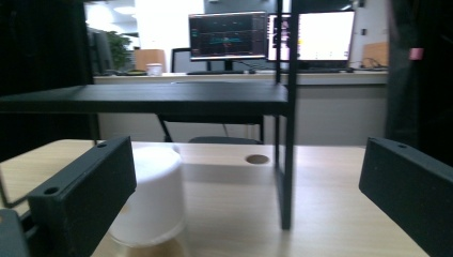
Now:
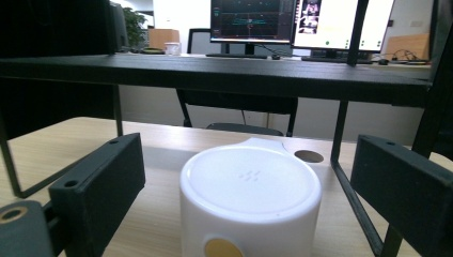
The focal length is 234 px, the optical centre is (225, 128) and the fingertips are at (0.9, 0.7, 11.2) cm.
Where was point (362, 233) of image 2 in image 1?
[276, 213]
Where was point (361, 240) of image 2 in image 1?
[274, 218]
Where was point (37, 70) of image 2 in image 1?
[23, 103]
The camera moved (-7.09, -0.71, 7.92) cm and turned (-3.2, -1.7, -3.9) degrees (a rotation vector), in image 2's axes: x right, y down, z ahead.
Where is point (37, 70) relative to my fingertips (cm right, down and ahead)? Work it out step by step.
In image 1: (23, 103)
Lens distortion: small
With the camera's turn undone = (23, 103) rotated by (3.2, 1.7, 3.9) degrees = (36, 77)
Parallax in y = 77 - 70 = 7 px, too small to triangulate
Estimated depth ≈ 24.7 cm
Right of the camera ≈ -20.1 cm
Down from the camera ≈ -6.2 cm
From the fingertips = (right, down, depth) - fingertips = (-20.1, -6.2, 24.7) - (0.9, 0.7, 11.2) = (-21.0, -6.9, 13.5) cm
Between the fingers? no
